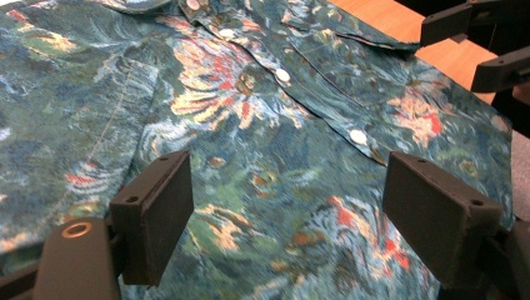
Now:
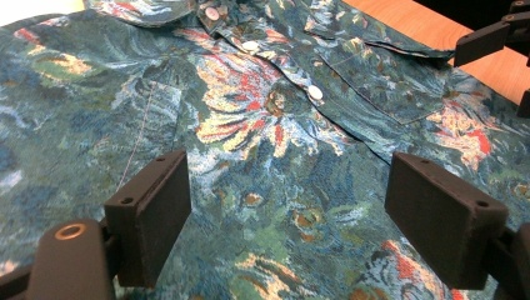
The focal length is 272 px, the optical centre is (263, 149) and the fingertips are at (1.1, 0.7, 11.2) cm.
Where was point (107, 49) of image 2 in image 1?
[92, 31]
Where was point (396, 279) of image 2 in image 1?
[335, 224]
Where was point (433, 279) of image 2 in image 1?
[368, 228]
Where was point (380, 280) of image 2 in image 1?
[321, 225]
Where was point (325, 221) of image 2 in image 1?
[279, 182]
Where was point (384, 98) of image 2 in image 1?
[349, 83]
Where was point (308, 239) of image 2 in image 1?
[262, 195]
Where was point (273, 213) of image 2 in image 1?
[233, 173]
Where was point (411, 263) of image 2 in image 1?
[351, 214]
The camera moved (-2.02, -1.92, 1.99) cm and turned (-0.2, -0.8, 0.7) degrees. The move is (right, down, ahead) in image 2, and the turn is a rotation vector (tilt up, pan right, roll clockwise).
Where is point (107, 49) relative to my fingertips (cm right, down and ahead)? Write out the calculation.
In image 1: (92, 31)
Lens distortion: small
Corrected for the turn = (92, 31) rotated by (0.2, 0.8, -0.7) degrees = (96, 33)
Shift in y = 33 - 49 = -16 px
Pixels from centre = 33 - 149 = -116 px
Depth = (focal length × move down - pixels from centre × move ahead) / shift = (272 × (-1.92) - (-116) × 1.99) / (-16) = (-522.24 - (-230.84)) / (-16) = -291.4 / (-16) = 18.2 cm
Right of the camera ≈ -10.6 cm
Down from the camera ≈ -6.8 cm
From the fingertips = (right, down, depth) - fingertips = (-10.6, -6.8, 18.2) - (1.1, 0.7, 11.2) = (-11.7, -7.5, 7.0) cm
Between the fingers? no
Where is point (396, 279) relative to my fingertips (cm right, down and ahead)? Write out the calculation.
In image 1: (335, 224)
Lens distortion: small
Corrected for the turn = (335, 224) rotated by (0.2, 0.8, -0.7) degrees = (340, 222)
Shift in y = 222 - 279 = -57 px
Pixels from centre = 222 - 149 = 73 px
Depth = (focal length × move down - pixels from centre × move ahead) / shift = (272 × (-1.92) - 73 × 1.99) / (-57) = (-522.24 - 145.27) / (-57) = -667.51 / (-57) = 11.7 cm
Right of the camera = (x - centre x) × depth / focal length = (396 - 263) × 11.7 / 272 = 5.7 cm
Down from the camera = (y - centre y) × depth / focal length = (279 - 149) × 11.7 / 272 = 5.6 cm
From the fingertips = (right, down, depth) - fingertips = (5.7, 5.6, 11.7) - (1.1, 0.7, 11.2) = (4.6, 4.9, 0.5) cm
Between the fingers? no
